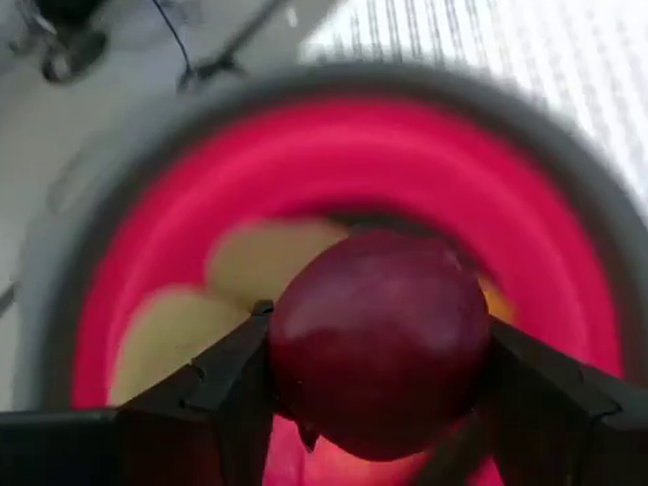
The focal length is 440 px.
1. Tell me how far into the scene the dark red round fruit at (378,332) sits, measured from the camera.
8.1 centimeters
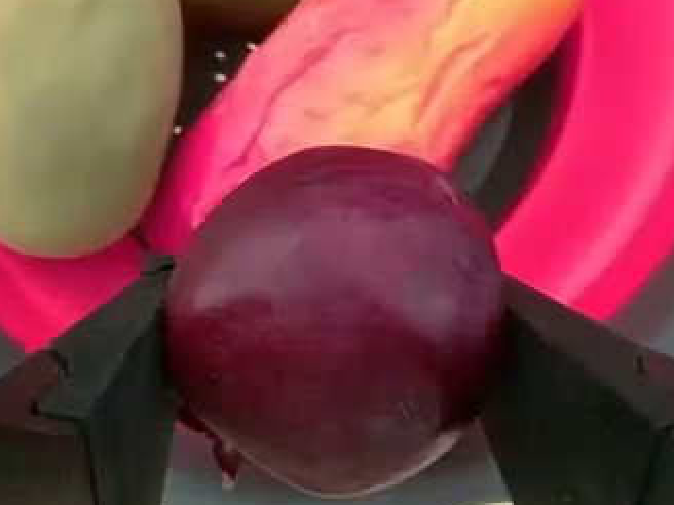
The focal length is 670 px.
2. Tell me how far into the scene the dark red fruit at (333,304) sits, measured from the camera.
7.9 centimeters
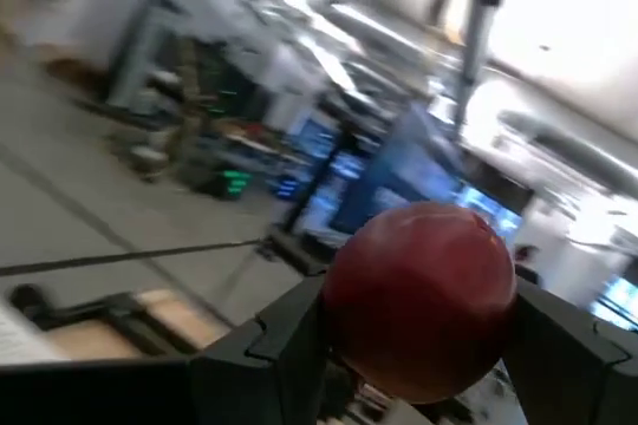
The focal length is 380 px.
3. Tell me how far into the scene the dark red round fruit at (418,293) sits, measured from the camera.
8.0 centimeters
